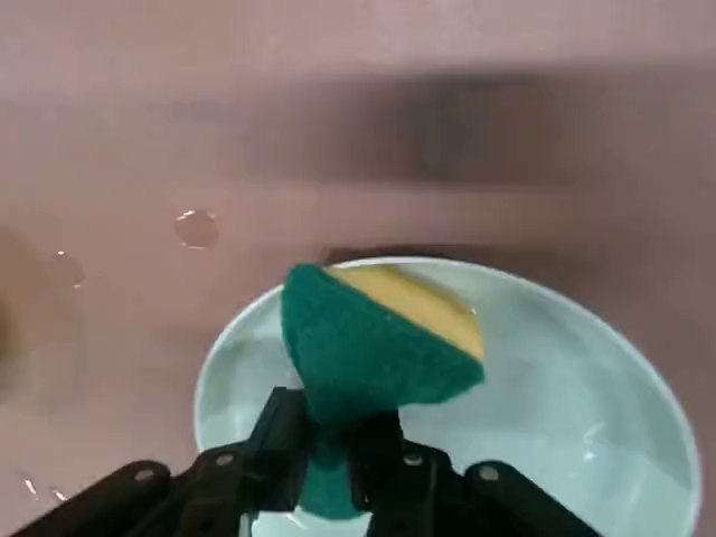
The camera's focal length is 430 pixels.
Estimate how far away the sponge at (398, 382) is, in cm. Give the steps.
Physical size ~ 5.4 cm
Opposite edges: (306, 393), (484, 373)
Size in the image = sqrt((484 - 306)**2 + (393 - 373)**2) = 179 px
Distance from the camera = focal length * physical size / size in the image = 430 * 5.4 / 179 = 13.0 cm
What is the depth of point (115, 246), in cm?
17.8
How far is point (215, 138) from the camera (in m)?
0.149
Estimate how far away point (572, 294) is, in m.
0.141
